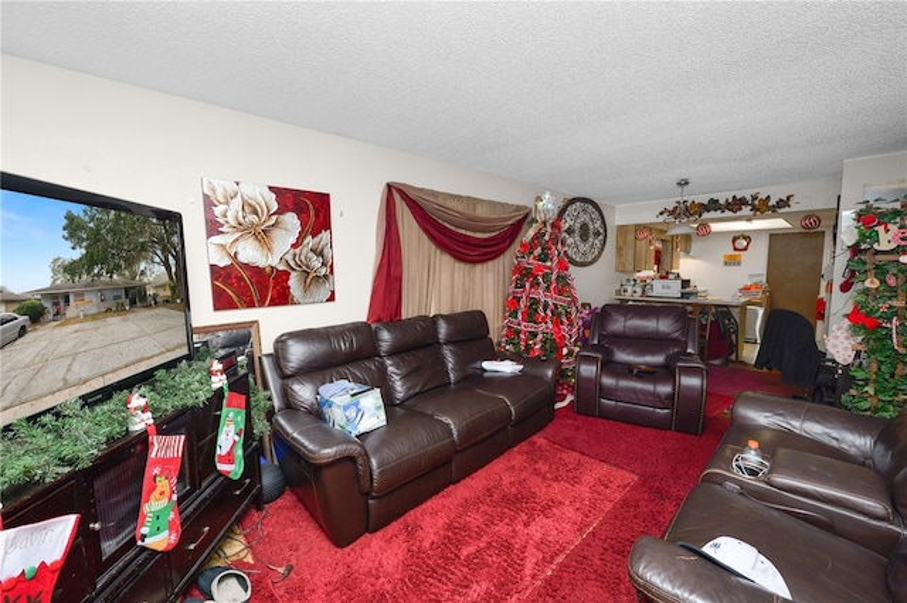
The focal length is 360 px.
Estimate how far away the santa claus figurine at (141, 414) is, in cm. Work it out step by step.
Edges: (136, 390), (136, 432)
Real size ≈ 15.2 cm
Size in pixels = 432 − 390 = 42 px
Distance from the camera = focal length × real size / size in pixels = 360 × 15.2 / 42 = 130.3 cm
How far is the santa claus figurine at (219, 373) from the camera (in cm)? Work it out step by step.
Edges: (214, 359), (216, 389)
Real size ≈ 15.4 cm
Size in pixels = √((216 − 214)² + (389 − 359)²) = 30 px
Distance from the camera = focal length × real size / size in pixels = 360 × 15.4 / 30 = 184.8 cm
